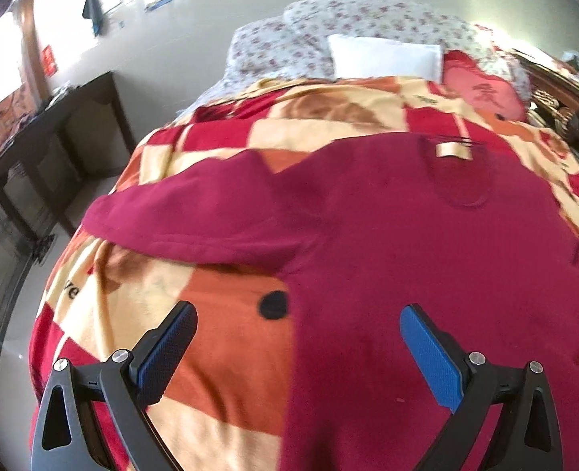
How far does the camera sit from the bed at <205, 378> (inches)? Roughly is fine. -> 7 inches.
what is distance between the white pillow at <381, 55> and the pink cushion at <481, 91>
I need it in inches. Roughly is fine. -> 16 inches.
How far does the pink cushion at <481, 91> lie from the point of view of this shot (inches)? Roughly is fine. -> 22 inches.
Is it the case that the patchwork blanket at <221, 338> is closer to the camera than the point at <225, 215>? -> Yes.
The point at <129, 257> or the white pillow at <381, 55>, farther from camera? -> The white pillow at <381, 55>.
how far away is the maroon shirt at <401, 258> from the camera in this shot
I need it in inches. Roughly is fine. -> 8 inches.
Distance from the patchwork blanket at <221, 338> to the maroon shirt at <401, 258> (inches)? Roughly is fine. -> 7 inches.
